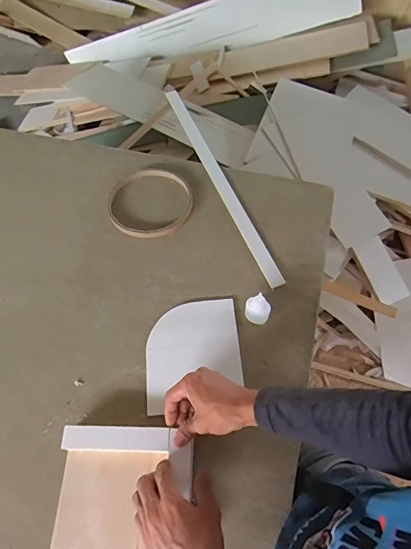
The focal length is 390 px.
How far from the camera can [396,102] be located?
151.6 cm

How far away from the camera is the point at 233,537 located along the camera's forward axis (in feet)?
1.657

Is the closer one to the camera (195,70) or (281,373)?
(281,373)

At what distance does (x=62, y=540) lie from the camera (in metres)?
0.506

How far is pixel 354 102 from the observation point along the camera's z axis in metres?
1.405

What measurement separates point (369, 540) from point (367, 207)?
106.9cm

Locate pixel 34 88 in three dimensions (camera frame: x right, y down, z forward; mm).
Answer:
(-837, -907, 1897)

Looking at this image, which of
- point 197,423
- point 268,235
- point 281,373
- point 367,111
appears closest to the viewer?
point 197,423

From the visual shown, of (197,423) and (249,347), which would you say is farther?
(249,347)

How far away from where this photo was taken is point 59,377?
61.3 cm

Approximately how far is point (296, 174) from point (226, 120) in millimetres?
378

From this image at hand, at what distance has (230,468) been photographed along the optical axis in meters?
0.545

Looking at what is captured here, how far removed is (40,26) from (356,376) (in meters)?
2.185

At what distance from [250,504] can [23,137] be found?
83.2cm

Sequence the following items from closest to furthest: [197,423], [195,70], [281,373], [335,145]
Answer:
[197,423] < [281,373] < [335,145] < [195,70]

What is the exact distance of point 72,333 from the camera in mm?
645

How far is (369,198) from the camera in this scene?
1.250 metres

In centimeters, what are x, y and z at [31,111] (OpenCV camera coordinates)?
(-83.6, -78.3, 186.2)

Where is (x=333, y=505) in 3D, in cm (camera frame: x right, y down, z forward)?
(15.0, 27.0, 45.2)

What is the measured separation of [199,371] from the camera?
526mm

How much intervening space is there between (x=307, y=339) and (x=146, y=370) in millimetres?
264

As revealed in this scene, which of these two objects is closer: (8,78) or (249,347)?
(249,347)

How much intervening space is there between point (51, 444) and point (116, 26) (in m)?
2.021
